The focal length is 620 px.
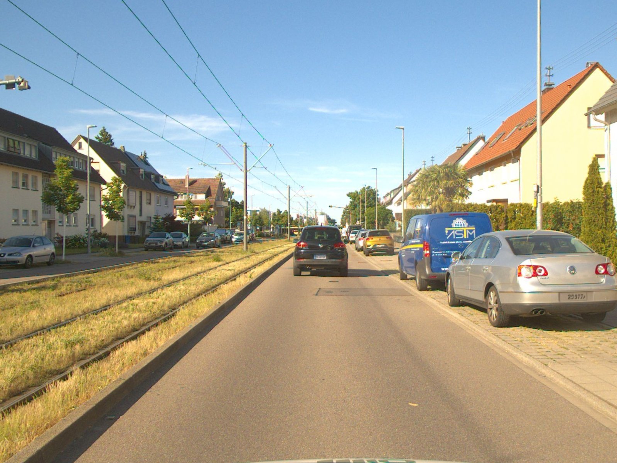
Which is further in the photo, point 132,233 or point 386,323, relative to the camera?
point 132,233

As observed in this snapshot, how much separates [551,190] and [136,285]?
1092 inches

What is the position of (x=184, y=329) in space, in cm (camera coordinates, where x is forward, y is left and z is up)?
(929, 184, -138)

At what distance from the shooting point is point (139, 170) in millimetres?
79736

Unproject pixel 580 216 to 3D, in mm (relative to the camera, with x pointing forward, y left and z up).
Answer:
(17452, -7744, 417)

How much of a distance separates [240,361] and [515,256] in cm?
457

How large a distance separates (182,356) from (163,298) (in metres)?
6.22

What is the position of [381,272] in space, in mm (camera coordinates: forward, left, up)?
(22527, -2649, -1428)

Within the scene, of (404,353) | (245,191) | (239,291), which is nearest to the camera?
(404,353)

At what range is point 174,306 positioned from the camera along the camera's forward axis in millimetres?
12380

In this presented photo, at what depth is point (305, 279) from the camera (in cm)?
1931

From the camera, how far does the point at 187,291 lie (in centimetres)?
1501

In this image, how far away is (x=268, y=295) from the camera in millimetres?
14649

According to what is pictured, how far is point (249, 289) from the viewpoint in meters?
15.9

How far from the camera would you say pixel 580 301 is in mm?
8437

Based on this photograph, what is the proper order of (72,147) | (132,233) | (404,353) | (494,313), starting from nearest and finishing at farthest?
(404,353)
(494,313)
(72,147)
(132,233)

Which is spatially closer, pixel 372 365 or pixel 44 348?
pixel 372 365

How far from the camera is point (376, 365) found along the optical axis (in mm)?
7086

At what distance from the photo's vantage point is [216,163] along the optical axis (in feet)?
141

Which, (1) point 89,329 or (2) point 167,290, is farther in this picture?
(2) point 167,290

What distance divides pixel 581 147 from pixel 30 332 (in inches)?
1362

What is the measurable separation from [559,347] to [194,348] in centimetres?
469

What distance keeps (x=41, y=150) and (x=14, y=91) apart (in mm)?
37508
